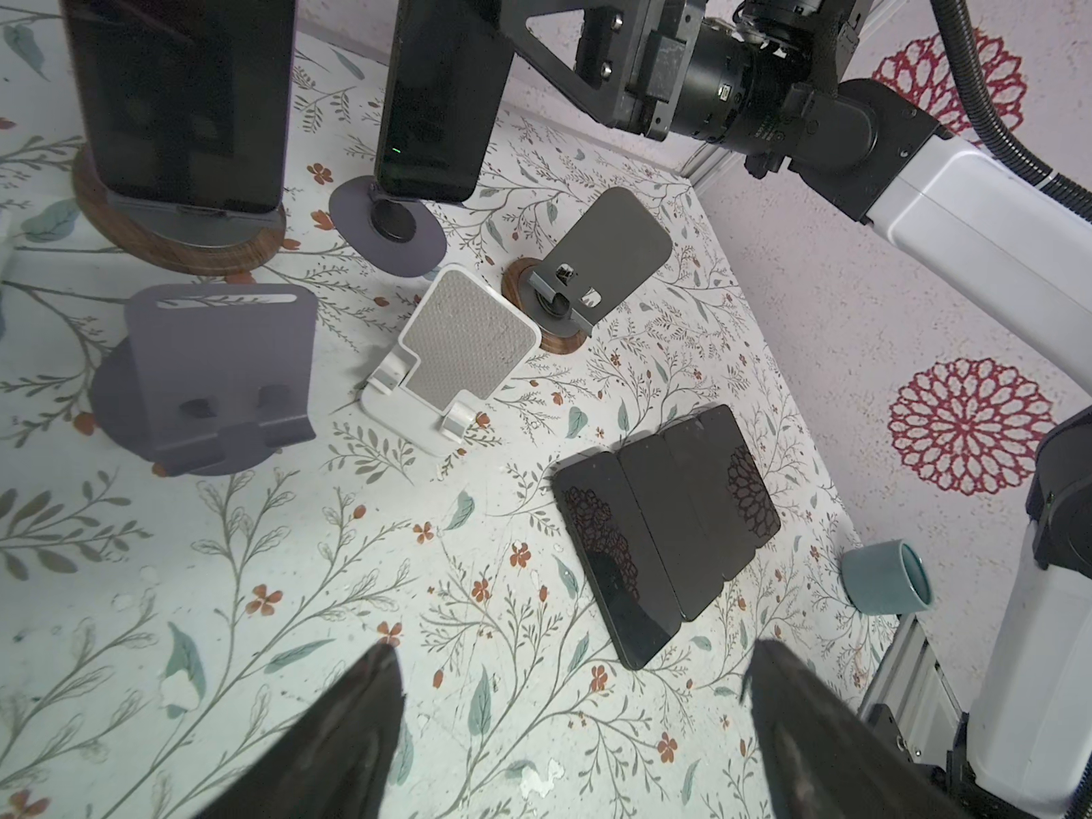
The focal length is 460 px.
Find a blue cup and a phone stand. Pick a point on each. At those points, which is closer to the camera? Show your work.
Blue cup: pixel (882, 572), depth: about 54.2 cm
Phone stand: pixel (200, 388), depth: about 18.6 cm
Compare the depths: 18.6 < 54.2
Closer: phone stand
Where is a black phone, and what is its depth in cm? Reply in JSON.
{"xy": [181, 66], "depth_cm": 18.7}
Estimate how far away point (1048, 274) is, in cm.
24.5
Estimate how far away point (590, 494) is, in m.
0.364
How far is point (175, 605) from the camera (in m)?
0.201
